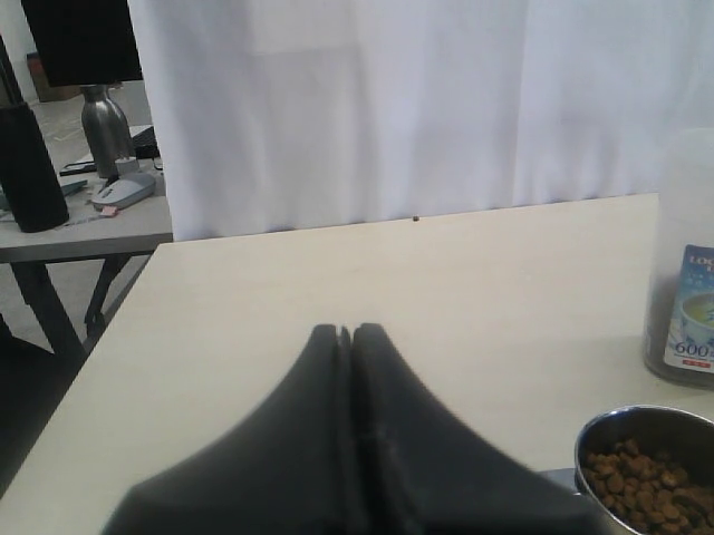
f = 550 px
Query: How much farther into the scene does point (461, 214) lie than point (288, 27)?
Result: ~108 mm
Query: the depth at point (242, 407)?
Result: ~417 mm
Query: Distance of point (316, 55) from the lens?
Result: ~592 mm
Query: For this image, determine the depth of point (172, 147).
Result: ~635 mm
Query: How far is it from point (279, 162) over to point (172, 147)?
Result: ~123 mm
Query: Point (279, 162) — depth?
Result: ~649 mm
